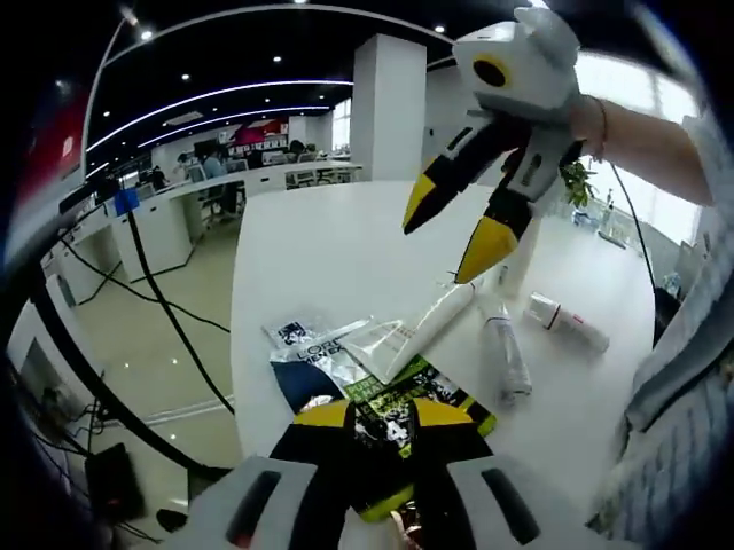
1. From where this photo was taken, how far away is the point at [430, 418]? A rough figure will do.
It's roughly 3 in from the lens.
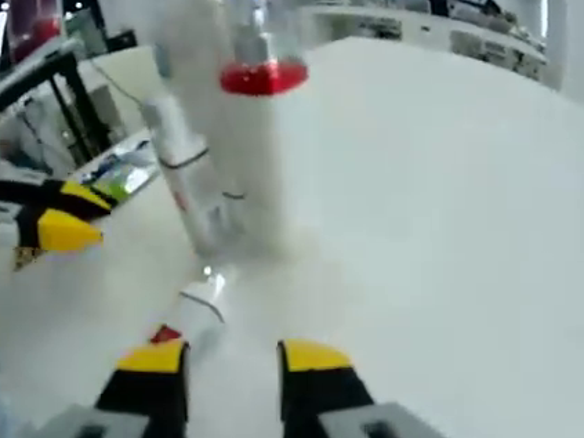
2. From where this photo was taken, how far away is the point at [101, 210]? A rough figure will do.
It's roughly 8 in from the lens.
